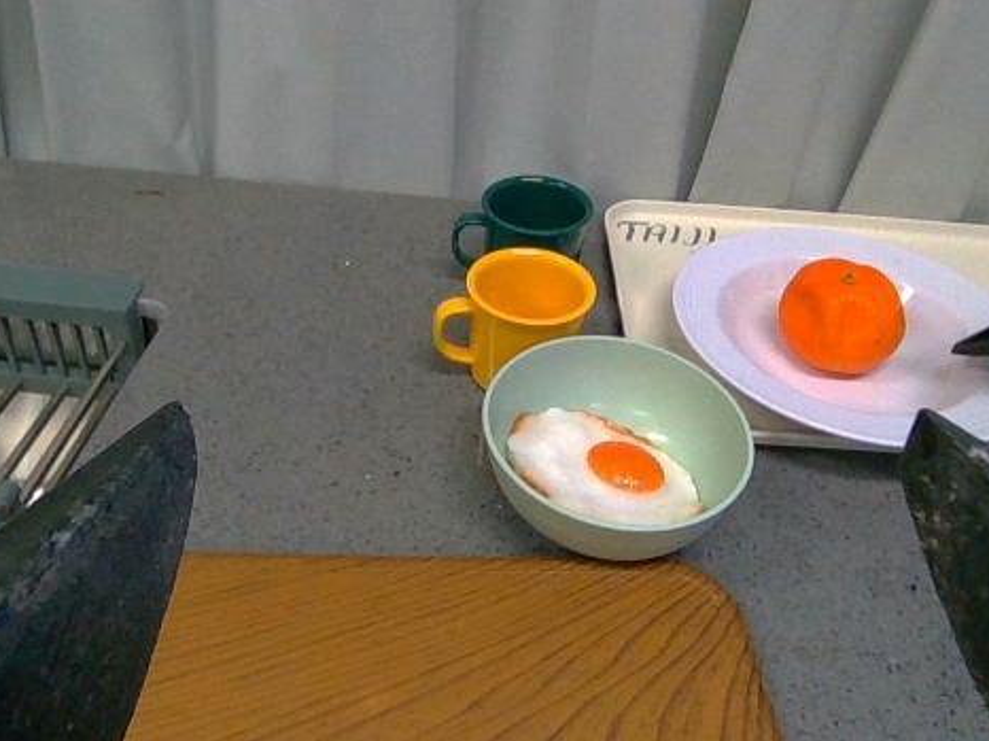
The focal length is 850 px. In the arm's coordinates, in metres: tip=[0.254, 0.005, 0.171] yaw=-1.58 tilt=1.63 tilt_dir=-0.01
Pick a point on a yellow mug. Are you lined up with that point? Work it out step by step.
Yellow mug: at (533, 298)
Where the gripper would land if it went straight down: below the picture
Offset right in the picture: about 0.039 m
Offset up in the picture: about 0.387 m
Picture right, in the arm's axes = (cos(yaw), sin(yaw)) = (cos(-1.58), sin(-1.58)) = (-0.009, -1.000)
Picture up, in the arm's axes = (-sin(yaw), cos(yaw)) = (1.000, -0.009)
Move = offset right * picture right + offset up * picture up = 0.039 * (-0.009, -1.000) + 0.387 * (1.000, -0.009) = (0.387, -0.042) m
Goal = tip + move = (0.254, 0.005) + (0.387, -0.042) = (0.641, -0.037) m
Length of the move = sqrt(0.387^2 + (-0.042)^2) = 0.389 m
Lined up (within 0.02 m)? 0.389 >= 0.02, so no
